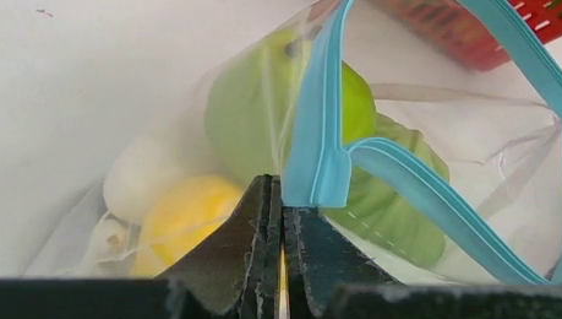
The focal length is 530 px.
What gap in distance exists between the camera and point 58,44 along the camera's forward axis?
39.0 cm

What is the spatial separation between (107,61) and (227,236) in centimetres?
33.8

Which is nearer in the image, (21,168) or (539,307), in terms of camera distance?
(539,307)

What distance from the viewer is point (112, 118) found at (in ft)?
1.273

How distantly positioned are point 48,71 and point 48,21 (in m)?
0.043

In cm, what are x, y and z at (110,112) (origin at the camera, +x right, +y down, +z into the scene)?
(-12.5, -3.5, 38.9)

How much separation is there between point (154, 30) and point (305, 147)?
331 mm

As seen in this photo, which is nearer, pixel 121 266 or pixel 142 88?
pixel 121 266

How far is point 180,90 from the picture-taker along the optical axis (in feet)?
1.369

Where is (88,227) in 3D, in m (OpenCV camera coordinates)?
(-0.124, 0.044, 0.348)

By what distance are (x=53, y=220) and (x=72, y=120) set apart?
0.072 m

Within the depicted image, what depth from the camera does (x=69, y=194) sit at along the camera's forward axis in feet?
1.176

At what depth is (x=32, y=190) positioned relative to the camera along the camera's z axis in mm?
350

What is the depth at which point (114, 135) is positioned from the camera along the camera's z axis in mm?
384

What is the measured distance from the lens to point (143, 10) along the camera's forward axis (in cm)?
42.8

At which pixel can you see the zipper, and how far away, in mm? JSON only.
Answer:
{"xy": [314, 130], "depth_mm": 131}

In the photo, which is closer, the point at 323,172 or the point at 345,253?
the point at 345,253

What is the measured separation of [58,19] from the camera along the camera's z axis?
0.397 m
